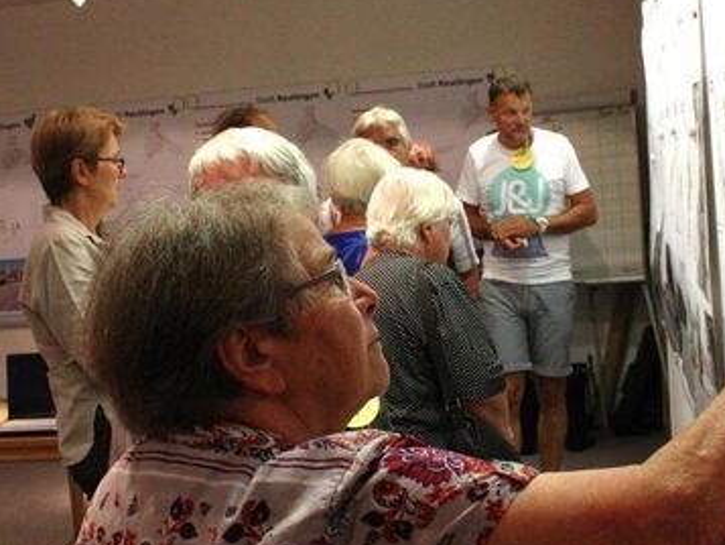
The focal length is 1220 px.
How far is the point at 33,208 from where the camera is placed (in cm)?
749

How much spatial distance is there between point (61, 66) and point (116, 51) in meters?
0.38

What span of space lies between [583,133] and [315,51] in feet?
5.23

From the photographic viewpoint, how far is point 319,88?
702cm

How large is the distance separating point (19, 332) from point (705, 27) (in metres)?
6.10

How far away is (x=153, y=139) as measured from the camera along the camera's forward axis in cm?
725

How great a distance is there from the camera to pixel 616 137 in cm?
658

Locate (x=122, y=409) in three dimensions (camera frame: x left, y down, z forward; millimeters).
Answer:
(234, 134, 1180)

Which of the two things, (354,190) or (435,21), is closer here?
(354,190)

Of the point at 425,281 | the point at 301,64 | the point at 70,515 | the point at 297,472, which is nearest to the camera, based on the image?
the point at 297,472

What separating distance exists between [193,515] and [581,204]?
441 cm

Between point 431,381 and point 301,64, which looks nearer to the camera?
point 431,381

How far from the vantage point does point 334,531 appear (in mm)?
991

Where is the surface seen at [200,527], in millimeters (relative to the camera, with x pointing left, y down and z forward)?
(139, 218, 1040)

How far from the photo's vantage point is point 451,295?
2690mm

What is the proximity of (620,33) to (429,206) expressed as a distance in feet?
13.9

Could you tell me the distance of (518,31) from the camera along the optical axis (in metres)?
6.77

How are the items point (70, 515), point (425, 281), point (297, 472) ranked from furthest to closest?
point (70, 515) > point (425, 281) > point (297, 472)

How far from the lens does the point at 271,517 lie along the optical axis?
1.01 m

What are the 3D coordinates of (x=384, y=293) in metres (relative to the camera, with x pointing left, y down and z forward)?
(-0.05, 0.05, 2.68)

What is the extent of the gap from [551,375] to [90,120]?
9.01 ft

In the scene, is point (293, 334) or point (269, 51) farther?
point (269, 51)

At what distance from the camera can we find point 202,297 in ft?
3.73
